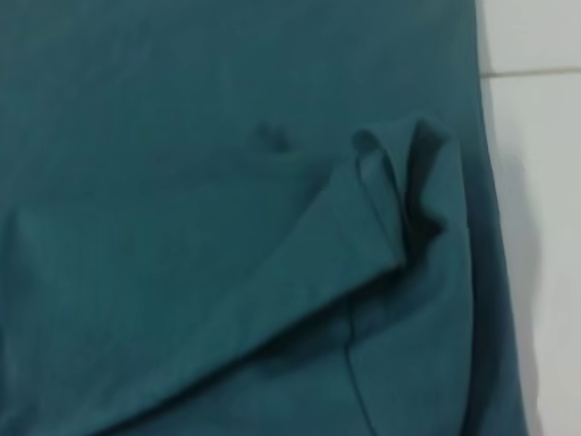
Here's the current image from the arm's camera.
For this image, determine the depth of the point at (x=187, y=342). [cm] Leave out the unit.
28.3
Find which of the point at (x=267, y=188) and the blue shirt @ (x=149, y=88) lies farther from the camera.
blue shirt @ (x=149, y=88)
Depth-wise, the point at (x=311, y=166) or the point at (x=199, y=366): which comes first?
point at (x=199, y=366)
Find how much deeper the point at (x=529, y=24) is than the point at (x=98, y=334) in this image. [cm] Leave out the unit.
4.6
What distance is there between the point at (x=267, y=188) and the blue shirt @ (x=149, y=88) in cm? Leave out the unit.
8.9
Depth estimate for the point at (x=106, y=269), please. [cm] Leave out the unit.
30.9
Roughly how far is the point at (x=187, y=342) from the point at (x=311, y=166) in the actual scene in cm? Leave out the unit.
8.6
